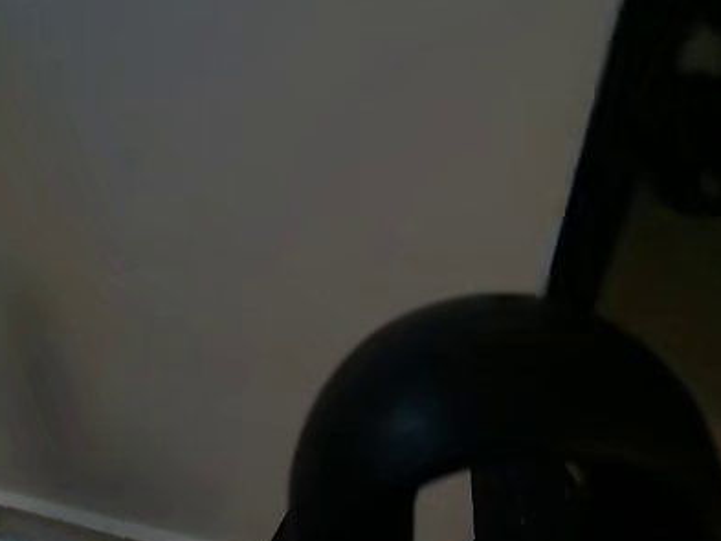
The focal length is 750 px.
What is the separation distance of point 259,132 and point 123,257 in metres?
0.134

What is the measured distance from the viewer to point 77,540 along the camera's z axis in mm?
658

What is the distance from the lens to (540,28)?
329 mm

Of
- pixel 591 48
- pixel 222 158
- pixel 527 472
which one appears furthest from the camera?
pixel 222 158

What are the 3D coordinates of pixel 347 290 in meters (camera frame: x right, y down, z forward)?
(-0.008, 0.012, 0.437)

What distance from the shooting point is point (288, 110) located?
0.380 metres

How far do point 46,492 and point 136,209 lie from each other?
0.342 m

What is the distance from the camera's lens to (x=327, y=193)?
0.402 m

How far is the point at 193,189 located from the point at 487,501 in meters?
0.358

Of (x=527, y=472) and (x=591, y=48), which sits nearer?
(x=527, y=472)

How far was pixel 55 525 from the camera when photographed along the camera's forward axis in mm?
657

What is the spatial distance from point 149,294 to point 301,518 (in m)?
0.434

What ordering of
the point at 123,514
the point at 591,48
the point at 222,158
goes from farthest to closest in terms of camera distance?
the point at 123,514
the point at 222,158
the point at 591,48

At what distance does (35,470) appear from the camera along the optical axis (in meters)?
0.630

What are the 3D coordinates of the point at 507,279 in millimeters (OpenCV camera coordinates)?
(80, 5, 408)

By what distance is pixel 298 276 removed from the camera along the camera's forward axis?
43.9 cm

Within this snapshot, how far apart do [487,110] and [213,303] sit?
0.211 m

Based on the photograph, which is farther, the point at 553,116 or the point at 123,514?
the point at 123,514

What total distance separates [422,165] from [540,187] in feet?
0.195

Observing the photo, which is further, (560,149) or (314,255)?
(314,255)

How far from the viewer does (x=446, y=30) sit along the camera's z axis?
33.9 cm

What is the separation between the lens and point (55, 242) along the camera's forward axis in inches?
18.46

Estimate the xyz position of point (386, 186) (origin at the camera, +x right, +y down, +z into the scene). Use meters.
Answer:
(0.013, -0.044, 0.392)
